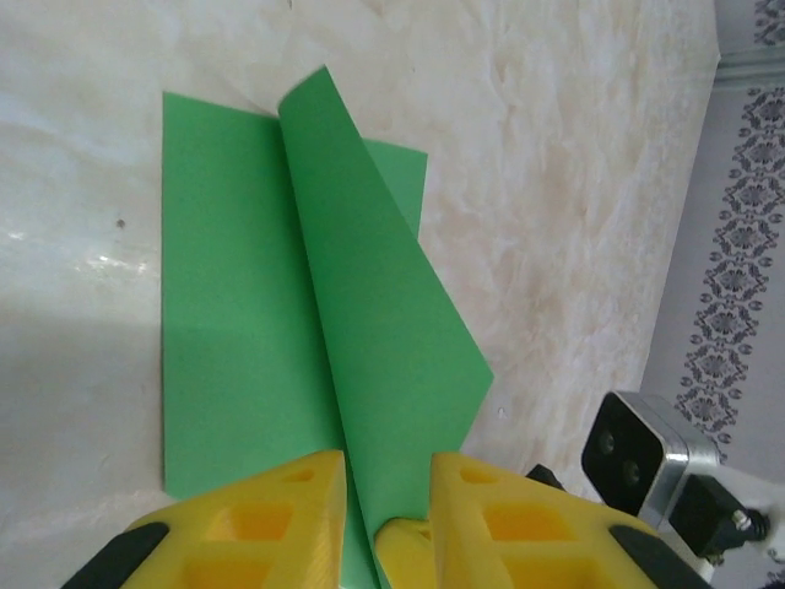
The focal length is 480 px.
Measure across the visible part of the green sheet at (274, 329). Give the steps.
Actual size: about 8.0 cm
Endpoints: (164, 331), (465, 328)
Size in pixels = sqrt((465 - 164)^2 + (331 - 328)^2) = 301 px
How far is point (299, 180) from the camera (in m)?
0.128
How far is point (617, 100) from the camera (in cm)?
34.9
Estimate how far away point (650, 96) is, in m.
0.418
